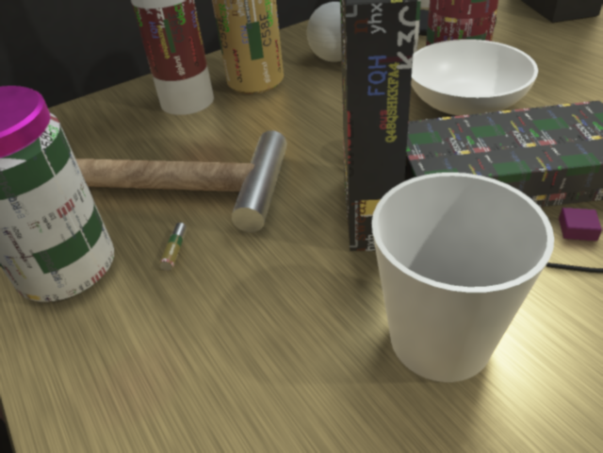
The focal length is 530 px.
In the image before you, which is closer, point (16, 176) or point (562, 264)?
point (16, 176)

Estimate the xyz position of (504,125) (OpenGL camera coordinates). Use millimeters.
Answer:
(173, 86, -452)

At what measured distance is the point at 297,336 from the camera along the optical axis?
0.354 meters

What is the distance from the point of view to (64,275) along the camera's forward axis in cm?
37.4

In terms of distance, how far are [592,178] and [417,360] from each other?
8.66 inches

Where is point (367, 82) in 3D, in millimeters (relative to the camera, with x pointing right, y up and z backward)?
(39, 85, -312)

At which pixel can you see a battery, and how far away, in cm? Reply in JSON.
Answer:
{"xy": [172, 246], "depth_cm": 41.2}

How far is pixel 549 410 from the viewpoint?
0.303 metres

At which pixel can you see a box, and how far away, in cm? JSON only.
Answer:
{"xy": [374, 105], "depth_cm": 32.2}

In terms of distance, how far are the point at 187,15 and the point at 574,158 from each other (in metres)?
0.375

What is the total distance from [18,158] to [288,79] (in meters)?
0.368

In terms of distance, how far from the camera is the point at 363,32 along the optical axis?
11.51 inches

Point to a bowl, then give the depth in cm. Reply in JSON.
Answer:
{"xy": [472, 75], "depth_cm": 58.0}

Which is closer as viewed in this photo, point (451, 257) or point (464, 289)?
point (464, 289)

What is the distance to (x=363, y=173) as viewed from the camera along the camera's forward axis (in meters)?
0.357

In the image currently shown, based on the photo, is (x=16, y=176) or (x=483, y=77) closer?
(x=16, y=176)

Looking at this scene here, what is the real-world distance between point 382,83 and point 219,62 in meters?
0.408

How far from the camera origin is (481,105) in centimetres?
49.3

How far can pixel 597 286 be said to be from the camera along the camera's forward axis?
366mm

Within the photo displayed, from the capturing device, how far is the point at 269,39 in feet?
1.856
